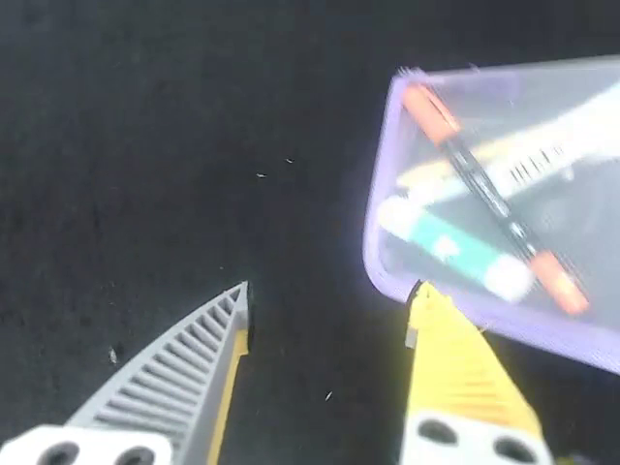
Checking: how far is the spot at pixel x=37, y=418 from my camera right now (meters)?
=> Depth: 0.276 meters.
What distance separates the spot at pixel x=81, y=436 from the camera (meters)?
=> The spot at pixel x=81, y=436 sits about 0.070 meters away.
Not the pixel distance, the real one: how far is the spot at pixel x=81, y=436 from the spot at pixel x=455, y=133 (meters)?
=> Best guess: 0.247 meters.
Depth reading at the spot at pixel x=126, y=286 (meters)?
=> About 0.270 meters from the camera.
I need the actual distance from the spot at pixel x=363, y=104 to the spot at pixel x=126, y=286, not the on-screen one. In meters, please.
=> Just about 0.181 meters.
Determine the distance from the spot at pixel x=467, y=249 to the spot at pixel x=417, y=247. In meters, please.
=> 0.030 meters or so.
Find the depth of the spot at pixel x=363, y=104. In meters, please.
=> Roughly 0.264 meters.
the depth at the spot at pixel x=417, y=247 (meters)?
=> The camera is 0.268 meters from the spot at pixel x=417, y=247.
